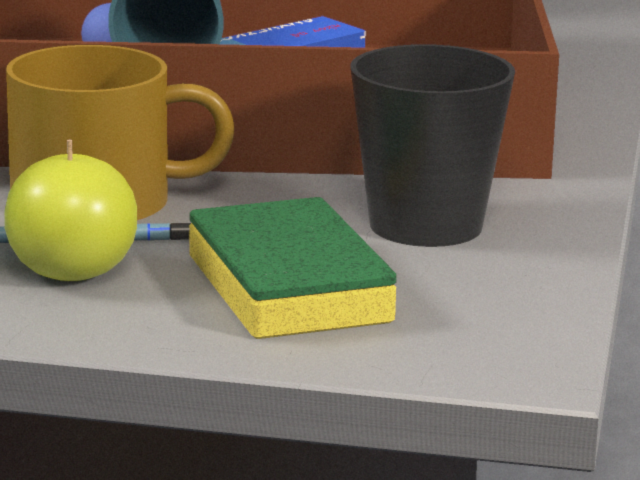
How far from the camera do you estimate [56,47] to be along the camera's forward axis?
123.5cm

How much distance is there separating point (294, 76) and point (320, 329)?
235 millimetres

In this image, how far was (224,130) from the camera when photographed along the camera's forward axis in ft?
3.963

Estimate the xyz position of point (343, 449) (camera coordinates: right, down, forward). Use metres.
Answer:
(0.031, 0.276, 2.909)

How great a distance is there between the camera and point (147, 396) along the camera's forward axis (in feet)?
3.365

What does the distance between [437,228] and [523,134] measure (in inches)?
4.92

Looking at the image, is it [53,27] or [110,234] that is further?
[53,27]

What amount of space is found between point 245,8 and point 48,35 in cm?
13.7

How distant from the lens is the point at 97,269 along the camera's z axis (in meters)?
1.101

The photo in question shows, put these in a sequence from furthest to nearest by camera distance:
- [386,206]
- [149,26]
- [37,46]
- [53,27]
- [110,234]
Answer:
[53,27] → [149,26] → [37,46] → [386,206] → [110,234]

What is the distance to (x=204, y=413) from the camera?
1.023 m

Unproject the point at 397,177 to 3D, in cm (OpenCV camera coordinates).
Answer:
(4.1, -3.3, 115.7)

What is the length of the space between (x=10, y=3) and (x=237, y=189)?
330 mm

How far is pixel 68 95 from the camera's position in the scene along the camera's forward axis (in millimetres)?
1162

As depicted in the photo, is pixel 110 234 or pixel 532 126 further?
pixel 532 126

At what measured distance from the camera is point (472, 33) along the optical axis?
1.507 m

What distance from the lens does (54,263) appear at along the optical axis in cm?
109.2
